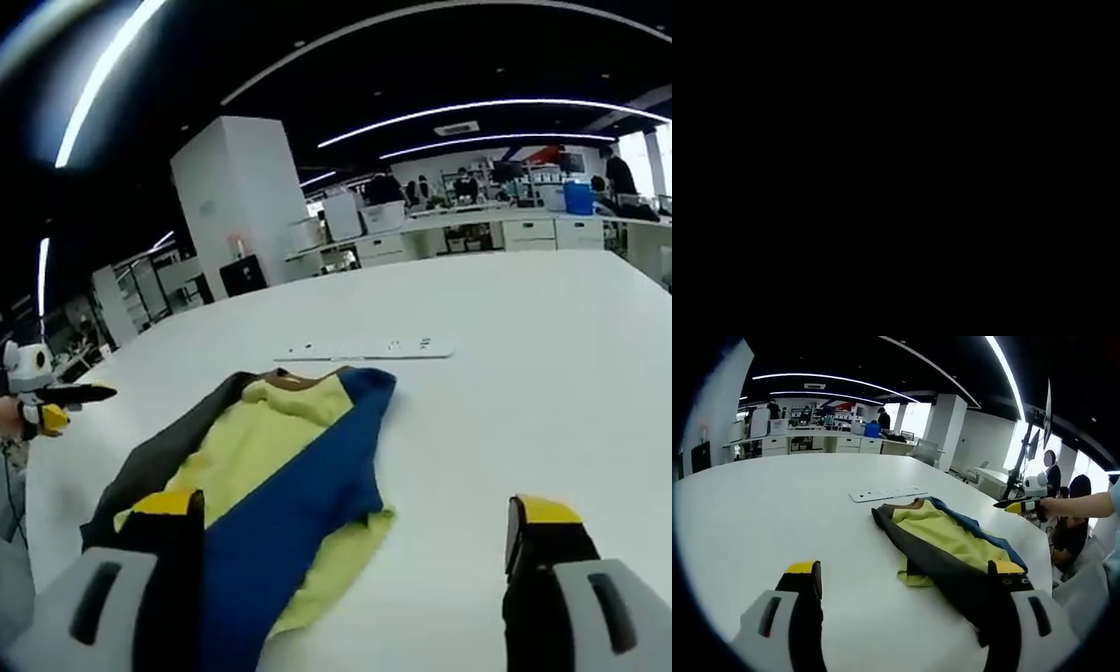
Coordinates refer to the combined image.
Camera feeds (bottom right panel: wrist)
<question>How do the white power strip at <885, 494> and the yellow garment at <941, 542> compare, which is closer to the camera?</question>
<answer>The yellow garment is nearer.</answer>
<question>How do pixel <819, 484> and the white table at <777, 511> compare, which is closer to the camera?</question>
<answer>The white table at <777, 511> is nearer.</answer>
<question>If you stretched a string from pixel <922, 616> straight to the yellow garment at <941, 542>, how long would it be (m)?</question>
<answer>roughly 0.175 m</answer>
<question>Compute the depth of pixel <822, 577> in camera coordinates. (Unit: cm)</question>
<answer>Its depth is about 17.6 cm.</answer>
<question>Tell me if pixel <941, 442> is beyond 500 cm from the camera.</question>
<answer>No.</answer>
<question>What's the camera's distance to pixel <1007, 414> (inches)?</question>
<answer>The camera is 122.4 in from pixel <1007, 414>.</answer>
